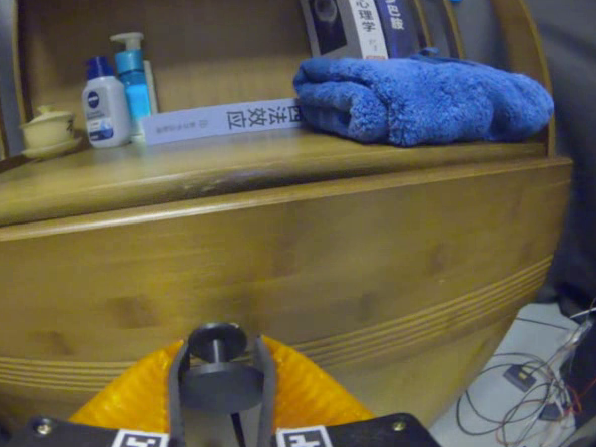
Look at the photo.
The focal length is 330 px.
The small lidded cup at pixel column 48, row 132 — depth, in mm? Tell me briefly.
The depth of the small lidded cup at pixel column 48, row 132 is 311 millimeters.
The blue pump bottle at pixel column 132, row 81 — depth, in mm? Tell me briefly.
The depth of the blue pump bottle at pixel column 132, row 81 is 344 millimeters.
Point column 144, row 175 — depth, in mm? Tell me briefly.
The depth of point column 144, row 175 is 143 millimeters.
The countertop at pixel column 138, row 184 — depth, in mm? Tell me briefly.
The depth of the countertop at pixel column 138, row 184 is 133 millimeters.
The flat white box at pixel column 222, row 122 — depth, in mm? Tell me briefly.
The depth of the flat white box at pixel column 222, row 122 is 310 millimeters.
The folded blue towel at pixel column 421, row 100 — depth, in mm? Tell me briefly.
The depth of the folded blue towel at pixel column 421, row 100 is 158 millimeters.
